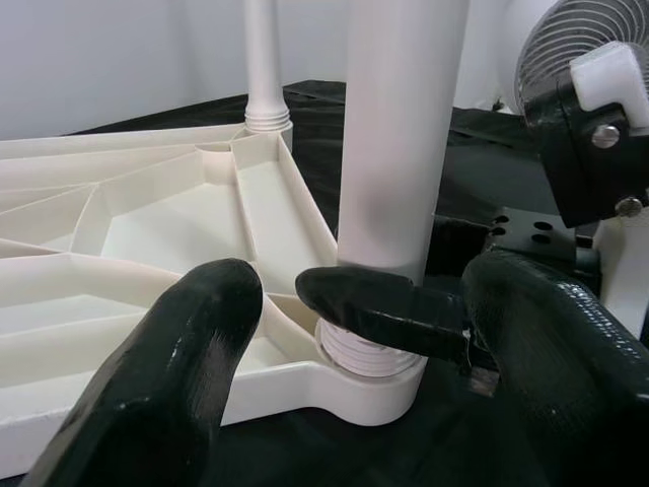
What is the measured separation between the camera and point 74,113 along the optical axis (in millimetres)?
511

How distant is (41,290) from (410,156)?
214 mm

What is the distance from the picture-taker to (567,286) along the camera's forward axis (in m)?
0.074

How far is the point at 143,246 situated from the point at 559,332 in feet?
0.900

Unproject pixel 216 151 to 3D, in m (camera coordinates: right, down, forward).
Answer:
(-0.105, -0.085, 0.388)

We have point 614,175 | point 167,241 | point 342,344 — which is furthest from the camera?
point 167,241

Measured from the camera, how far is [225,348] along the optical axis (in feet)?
0.250

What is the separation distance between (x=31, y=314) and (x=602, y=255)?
26.3 centimetres

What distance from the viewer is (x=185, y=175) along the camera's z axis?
1.186ft

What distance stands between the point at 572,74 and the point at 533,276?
0.231 ft

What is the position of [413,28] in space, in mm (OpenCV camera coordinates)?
(23, -58, 111)

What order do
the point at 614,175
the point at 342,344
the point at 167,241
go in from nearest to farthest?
1. the point at 614,175
2. the point at 342,344
3. the point at 167,241

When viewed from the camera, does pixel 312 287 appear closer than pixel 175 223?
Yes

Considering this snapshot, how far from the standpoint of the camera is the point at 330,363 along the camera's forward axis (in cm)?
16.7

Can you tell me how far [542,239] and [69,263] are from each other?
0.770ft

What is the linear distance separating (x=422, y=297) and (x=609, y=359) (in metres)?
0.080

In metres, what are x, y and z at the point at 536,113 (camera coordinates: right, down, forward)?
(0.062, -0.038, 0.122)

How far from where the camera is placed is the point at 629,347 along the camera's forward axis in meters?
0.061

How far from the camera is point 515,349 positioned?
0.078 metres

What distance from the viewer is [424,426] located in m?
0.168

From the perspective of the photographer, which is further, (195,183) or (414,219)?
(195,183)

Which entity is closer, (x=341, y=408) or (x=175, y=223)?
(x=341, y=408)

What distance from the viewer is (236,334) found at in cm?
8.2
